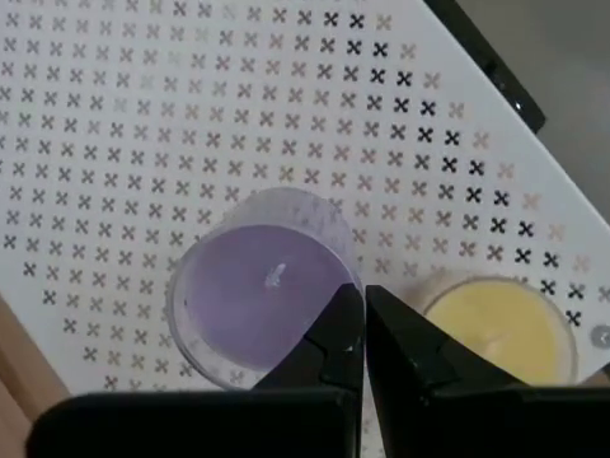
Which has the larger distance to the camera, the spot at [521, 391] or the spot at [578, 52]?
=> The spot at [578, 52]
How far back from the lens is the yellow candle at [502, 333]? (Unit: centimetres)
=> 12.4 cm
What's the camera depth reading for the spot at [141, 94]? (Unit: centimetres)
=> 18.3 cm
At what distance from the camera does the spot at [85, 267] appear? (Unit: centimetres)
=> 18.7 cm
Need depth of the purple candle at [264, 299] from the camera. (Unit: centimetres)
=> 11.2 cm
The spot at [535, 85] is further than the spot at [3, 102] by how much? (Unit: centimetres)
=> 89.9 cm
Give me the depth of the spot at [130, 294]. (Unit: centimetres)
=> 18.4 cm
For the log: distance between the yellow candle at [502, 333] and the purple candle at [264, 299]? (Unit: centimetres)
=> 7.5 cm
